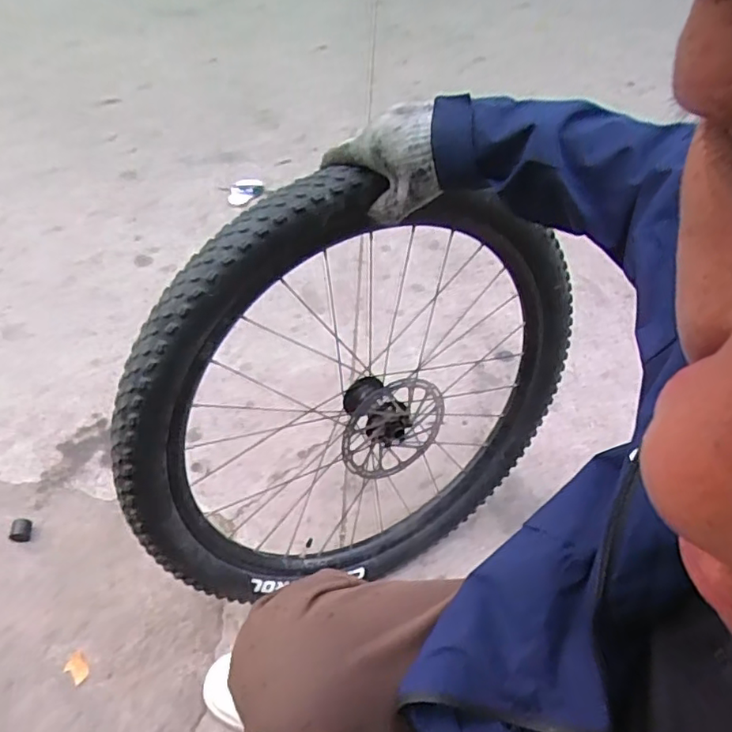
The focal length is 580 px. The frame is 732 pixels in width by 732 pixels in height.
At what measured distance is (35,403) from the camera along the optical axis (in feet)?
3.747

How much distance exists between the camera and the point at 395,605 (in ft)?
1.493

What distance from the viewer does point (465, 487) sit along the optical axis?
95.6cm

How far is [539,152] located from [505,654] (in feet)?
1.260

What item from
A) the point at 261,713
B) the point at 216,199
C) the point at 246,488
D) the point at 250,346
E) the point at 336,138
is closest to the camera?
the point at 261,713

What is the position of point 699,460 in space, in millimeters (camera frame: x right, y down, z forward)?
(74, 21, 129)

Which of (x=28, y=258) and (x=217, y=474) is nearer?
(x=217, y=474)

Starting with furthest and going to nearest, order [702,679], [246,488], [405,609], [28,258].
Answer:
[28,258], [246,488], [405,609], [702,679]

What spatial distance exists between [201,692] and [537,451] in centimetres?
70.0

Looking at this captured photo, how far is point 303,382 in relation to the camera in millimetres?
1205

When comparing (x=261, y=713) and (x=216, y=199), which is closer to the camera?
(x=261, y=713)

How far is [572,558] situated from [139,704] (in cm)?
71.4

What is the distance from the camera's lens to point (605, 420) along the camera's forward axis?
1.154 meters

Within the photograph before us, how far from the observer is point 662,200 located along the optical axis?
42.8 centimetres

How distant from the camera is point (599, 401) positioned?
1.174 metres

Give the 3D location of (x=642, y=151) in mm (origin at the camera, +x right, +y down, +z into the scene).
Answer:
(226, -176, 476)

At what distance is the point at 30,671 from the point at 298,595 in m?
0.655

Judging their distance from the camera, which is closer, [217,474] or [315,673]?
[315,673]

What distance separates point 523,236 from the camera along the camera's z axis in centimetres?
72.6

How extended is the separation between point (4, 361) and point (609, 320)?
4.259 feet

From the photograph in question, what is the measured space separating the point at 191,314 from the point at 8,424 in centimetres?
76.8

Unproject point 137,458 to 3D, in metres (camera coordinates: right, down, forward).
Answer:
(-0.239, 0.096, 0.607)

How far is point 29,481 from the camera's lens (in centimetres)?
103.7
